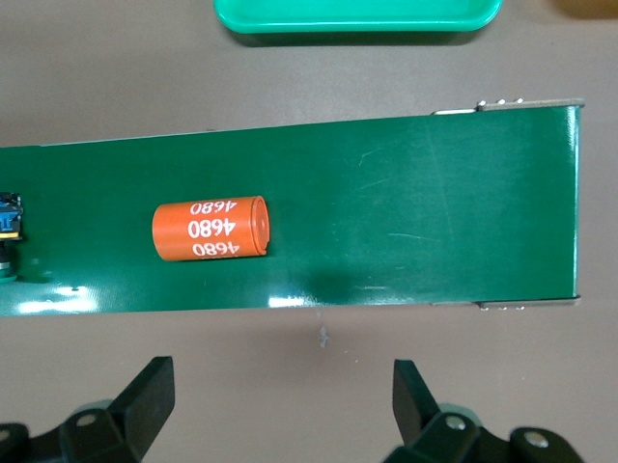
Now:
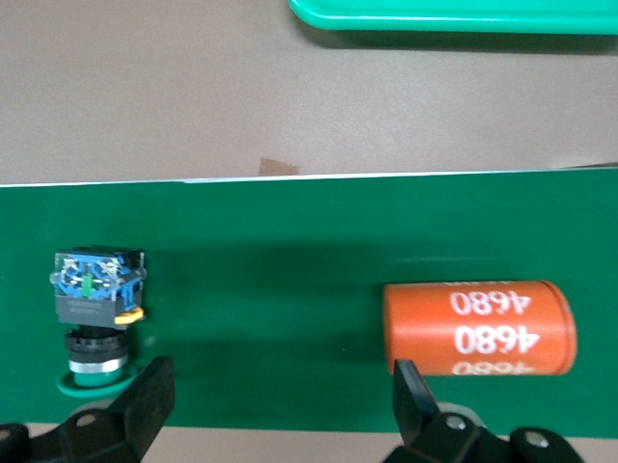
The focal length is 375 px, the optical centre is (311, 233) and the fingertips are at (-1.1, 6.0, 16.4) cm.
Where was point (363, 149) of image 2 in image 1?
[279, 119]
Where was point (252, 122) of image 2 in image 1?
[198, 101]
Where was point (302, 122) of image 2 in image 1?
[234, 101]
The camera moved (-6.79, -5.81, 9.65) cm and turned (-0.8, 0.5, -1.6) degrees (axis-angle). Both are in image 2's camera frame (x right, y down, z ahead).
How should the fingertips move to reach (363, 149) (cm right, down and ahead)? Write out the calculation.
Match in image 1: (279, 119)
Lens distortion: small
Without the rotation = (279, 119) rotated by (0.8, -0.5, 1.6) degrees = (279, 112)
Shift in x = 279 − 363 = -84 px
Pixels from centre = 279 − 311 = -32 px
Depth = (focal length × move right − pixels from centre × move ahead) / shift = (375 × (-6.79) − (-32) × 9.65) / (-84) = (-2546.25 − (-308.8)) / (-84) = -2237.45 / (-84) = 26.6 cm
Right of the camera = (x − centre x) × depth / focal length = (363 − 311) × 26.6 / 375 = 3.7 cm
Down from the camera = (y − centre y) × depth / focal length = (149 − 233) × 26.6 / 375 = -6.0 cm
From the fingertips = (right, down, depth) − fingertips = (3.7, -6.0, 26.6) − (-1.1, 6.0, 16.4) = (4.8, -12.0, 10.2) cm
Between the fingers? no
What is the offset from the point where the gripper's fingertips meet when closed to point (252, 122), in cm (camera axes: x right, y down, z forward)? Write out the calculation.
Match in image 1: (198, 101)
Lens distortion: small
Without the rotation = (198, 101) rotated by (0.8, -0.5, 1.6) degrees = (198, 92)
Shift in x = 198 − 252 = -54 px
Pixels from centre = 198 − 311 = -113 px
Depth = (focal length × move right − pixels from centre × move ahead) / shift = (375 × (-6.79) − (-113) × 9.65) / (-54) = (-2546.25 − (-1090.45)) / (-54) = -1455.8 / (-54) = 27.0 cm
Right of the camera = (x − centre x) × depth / focal length = (252 − 311) × 27.0 / 375 = -4.2 cm
Down from the camera = (y − centre y) × depth / focal length = (122 − 233) × 27.0 / 375 = -8.0 cm
From the fingertips = (right, down, depth) − fingertips = (-4.2, -8.0, 27.0) − (-1.1, 6.0, 16.4) = (-3.1, -14.0, 10.6) cm
Between the fingers? no
